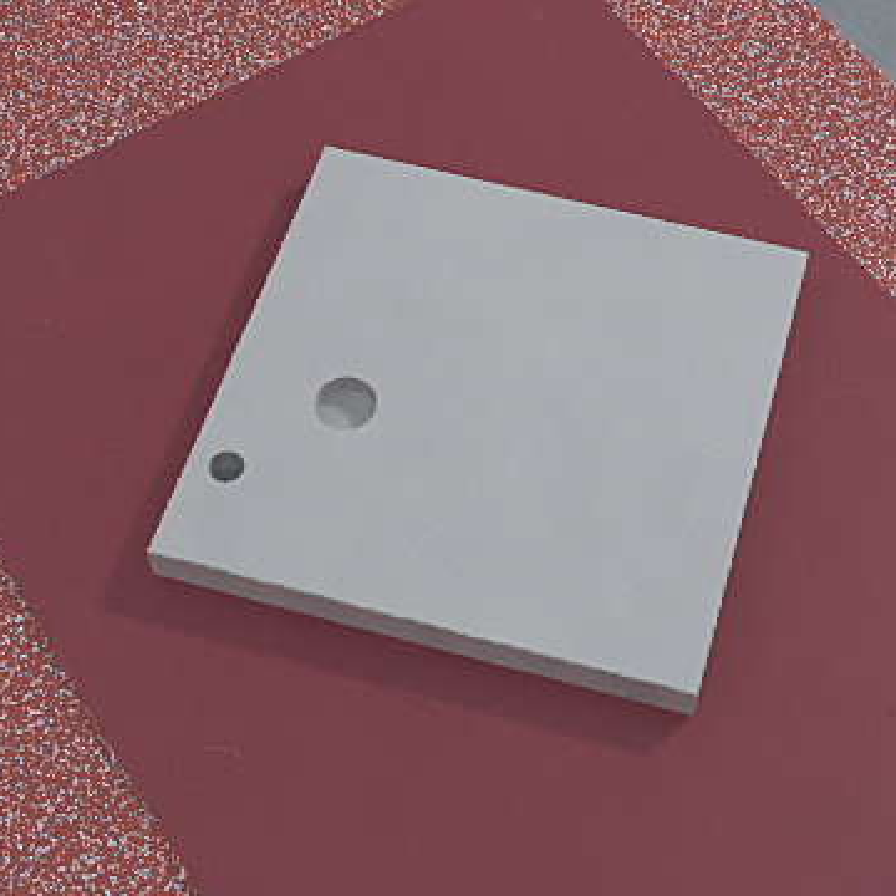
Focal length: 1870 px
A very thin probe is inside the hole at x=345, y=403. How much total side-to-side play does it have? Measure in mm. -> 20 millimetres
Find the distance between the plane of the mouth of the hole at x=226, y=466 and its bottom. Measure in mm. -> 10 millimetres
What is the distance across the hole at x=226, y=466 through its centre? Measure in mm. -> 11 millimetres
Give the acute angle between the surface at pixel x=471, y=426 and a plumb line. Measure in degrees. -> 90 degrees
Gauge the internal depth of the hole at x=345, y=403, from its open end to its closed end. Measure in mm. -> 7 millimetres
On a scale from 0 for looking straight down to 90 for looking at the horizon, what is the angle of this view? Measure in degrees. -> 32 degrees
